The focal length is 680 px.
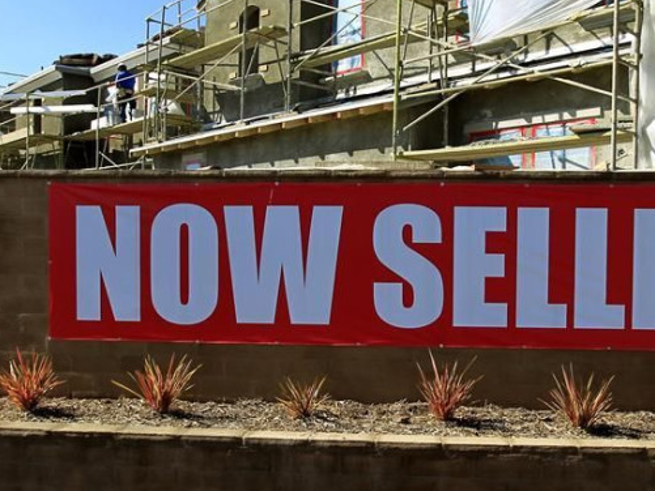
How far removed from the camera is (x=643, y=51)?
7.07 metres

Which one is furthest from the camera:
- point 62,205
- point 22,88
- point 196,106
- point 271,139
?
point 22,88

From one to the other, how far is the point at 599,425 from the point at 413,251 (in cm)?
186

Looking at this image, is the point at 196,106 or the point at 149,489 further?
the point at 196,106

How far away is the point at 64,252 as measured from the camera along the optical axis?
19.0ft

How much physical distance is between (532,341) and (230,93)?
14.8m

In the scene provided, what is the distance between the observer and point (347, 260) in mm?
5452

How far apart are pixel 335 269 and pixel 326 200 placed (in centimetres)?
56

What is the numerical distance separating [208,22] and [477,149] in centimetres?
1308

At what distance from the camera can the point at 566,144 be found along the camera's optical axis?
8.35 meters

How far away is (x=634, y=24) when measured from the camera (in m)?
8.78

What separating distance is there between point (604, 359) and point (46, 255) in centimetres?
460

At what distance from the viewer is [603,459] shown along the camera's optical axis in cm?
425

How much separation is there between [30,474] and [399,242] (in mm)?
3071

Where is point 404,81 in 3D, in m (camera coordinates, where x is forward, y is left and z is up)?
(13.12, -1.52, 3.23)

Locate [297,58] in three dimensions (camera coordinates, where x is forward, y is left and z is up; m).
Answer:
(16.12, 0.71, 4.49)

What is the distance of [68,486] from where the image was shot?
15.6 ft

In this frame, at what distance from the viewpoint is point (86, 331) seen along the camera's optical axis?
578 centimetres

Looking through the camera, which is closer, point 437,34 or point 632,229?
point 632,229

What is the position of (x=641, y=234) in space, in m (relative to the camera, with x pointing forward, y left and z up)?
(5.07, -2.41, 0.08)

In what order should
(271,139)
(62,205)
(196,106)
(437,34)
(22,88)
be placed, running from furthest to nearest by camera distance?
1. (22,88)
2. (196,106)
3. (271,139)
4. (437,34)
5. (62,205)

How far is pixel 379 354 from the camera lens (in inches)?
214
